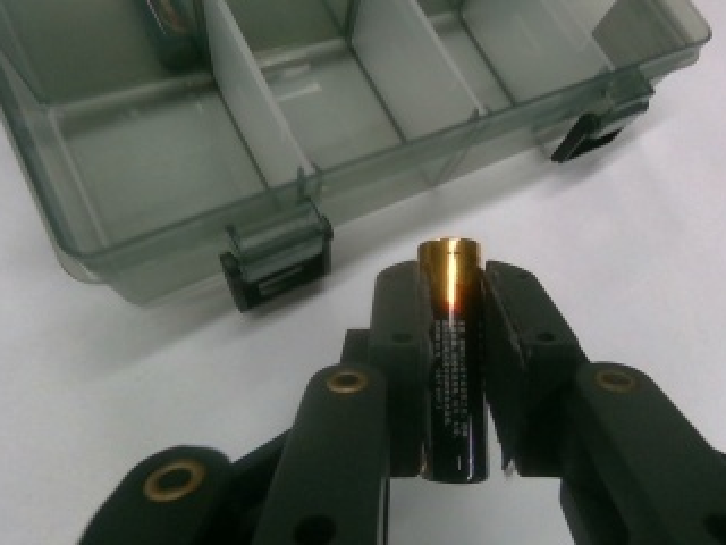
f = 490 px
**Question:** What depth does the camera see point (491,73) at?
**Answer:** Around 18.1cm

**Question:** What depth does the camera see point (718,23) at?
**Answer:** Around 22.2cm

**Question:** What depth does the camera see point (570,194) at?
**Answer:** Around 17.4cm

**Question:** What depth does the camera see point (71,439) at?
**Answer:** Around 12.3cm

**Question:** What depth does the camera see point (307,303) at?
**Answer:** Around 14.3cm

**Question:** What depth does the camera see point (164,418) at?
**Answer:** Around 12.8cm

